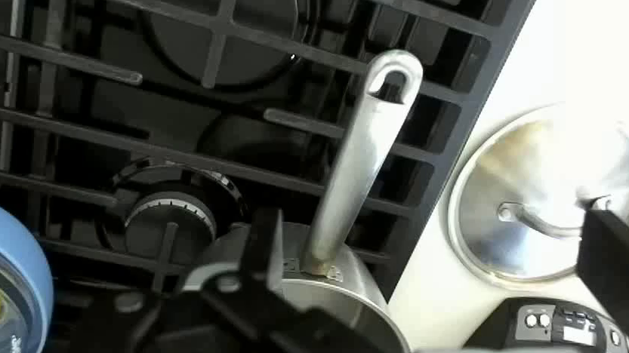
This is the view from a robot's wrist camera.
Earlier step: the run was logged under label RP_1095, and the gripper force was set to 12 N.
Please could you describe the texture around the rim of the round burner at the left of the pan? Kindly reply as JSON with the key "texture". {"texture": "ridged, with small notches"}
Point (231, 302) is how far from the camera? Answer in a sentence. I'd estimate 110 millimetres.
In this picture, how far from the camera is the steel lid at (543, 207)? Answer in a sentence. The camera is 473 millimetres from the steel lid at (543, 207).
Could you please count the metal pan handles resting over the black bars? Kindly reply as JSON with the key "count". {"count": 1}
please estimate depth for point (419, 136)
Answer in a sentence. It's roughly 439 millimetres from the lens.
closer to camera: point (458, 156) or point (405, 280)? Answer in a sentence. That's point (458, 156).
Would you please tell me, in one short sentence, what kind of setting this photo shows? It shows a stovetop with a pale counter beside it.
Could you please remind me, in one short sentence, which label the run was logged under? The run was logged under label RP_1095.
